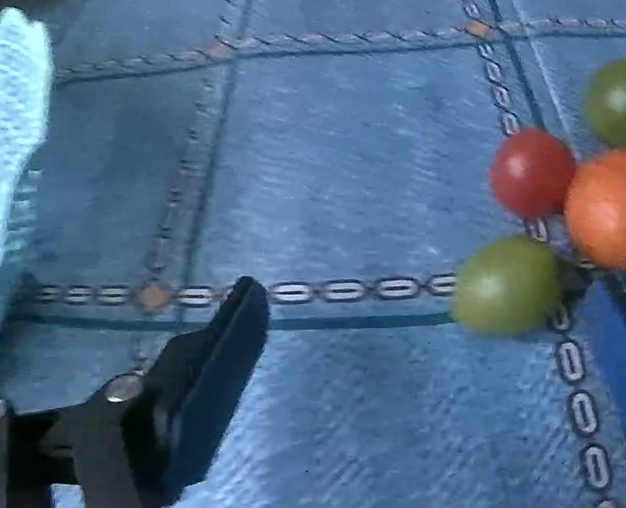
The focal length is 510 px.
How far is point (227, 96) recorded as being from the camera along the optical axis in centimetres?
21.3

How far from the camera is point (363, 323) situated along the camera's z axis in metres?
0.15

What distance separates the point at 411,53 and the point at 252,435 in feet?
0.56

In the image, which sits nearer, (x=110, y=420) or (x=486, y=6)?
(x=110, y=420)

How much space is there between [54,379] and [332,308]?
9.7 centimetres

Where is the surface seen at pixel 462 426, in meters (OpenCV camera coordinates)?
(0.037, 0.047, 0.128)

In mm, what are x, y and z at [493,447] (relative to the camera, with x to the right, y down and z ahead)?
(44, 53, 124)

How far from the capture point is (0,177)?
0.21 metres

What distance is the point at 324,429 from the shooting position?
13.5cm

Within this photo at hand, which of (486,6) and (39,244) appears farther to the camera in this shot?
(486,6)

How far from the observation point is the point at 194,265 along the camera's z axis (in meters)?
0.17

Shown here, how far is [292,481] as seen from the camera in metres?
0.13

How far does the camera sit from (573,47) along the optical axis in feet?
0.65

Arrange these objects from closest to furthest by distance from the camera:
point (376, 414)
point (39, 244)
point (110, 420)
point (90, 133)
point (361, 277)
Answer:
point (110, 420) → point (376, 414) → point (361, 277) → point (39, 244) → point (90, 133)

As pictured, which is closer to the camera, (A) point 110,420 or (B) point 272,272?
(A) point 110,420

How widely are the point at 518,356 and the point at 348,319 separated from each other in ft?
0.16

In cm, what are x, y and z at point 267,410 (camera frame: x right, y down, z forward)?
(-1.4, 4.4, 14.0)

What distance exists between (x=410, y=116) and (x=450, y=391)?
0.354ft

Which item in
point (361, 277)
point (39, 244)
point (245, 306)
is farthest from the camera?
point (39, 244)

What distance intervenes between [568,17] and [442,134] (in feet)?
0.35

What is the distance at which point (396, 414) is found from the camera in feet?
0.44

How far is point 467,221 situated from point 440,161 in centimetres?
2.8

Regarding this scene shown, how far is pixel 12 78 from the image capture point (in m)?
0.20
